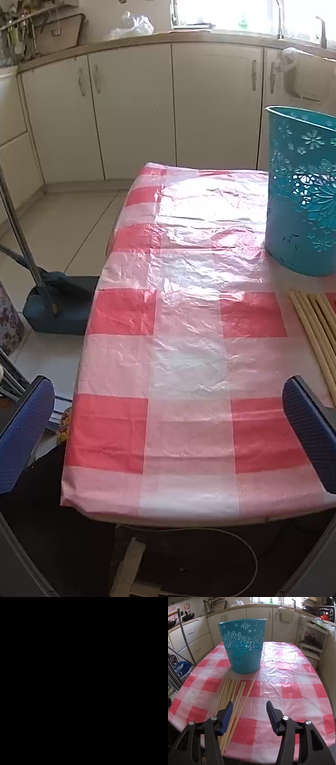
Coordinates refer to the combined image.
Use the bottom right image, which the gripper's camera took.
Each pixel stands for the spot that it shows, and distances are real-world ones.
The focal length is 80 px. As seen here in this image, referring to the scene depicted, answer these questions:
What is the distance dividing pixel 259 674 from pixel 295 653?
24.5 centimetres

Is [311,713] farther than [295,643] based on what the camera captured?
No

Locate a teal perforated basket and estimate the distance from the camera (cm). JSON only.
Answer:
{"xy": [243, 646], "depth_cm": 17.6}

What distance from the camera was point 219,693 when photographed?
0.20 meters

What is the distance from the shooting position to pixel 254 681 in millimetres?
231

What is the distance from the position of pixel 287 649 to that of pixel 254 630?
0.29m

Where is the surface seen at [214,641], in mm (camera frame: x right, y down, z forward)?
(-714, -777, 1282)

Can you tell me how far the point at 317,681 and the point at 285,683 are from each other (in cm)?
14.1

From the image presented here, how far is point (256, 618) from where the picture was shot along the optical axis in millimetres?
857

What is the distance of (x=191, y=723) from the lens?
59 millimetres

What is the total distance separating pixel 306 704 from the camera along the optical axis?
165 millimetres

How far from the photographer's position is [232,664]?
241 mm

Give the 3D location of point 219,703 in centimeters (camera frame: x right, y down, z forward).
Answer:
(-8.0, 5.5, 18.2)

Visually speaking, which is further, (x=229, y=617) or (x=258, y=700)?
(x=229, y=617)

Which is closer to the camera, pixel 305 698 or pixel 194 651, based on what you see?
pixel 305 698

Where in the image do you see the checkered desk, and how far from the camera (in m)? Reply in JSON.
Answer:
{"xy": [288, 690], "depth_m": 0.202}

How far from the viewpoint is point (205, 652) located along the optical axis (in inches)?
47.97

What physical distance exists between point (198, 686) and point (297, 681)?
1.044ft

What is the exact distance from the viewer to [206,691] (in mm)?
207
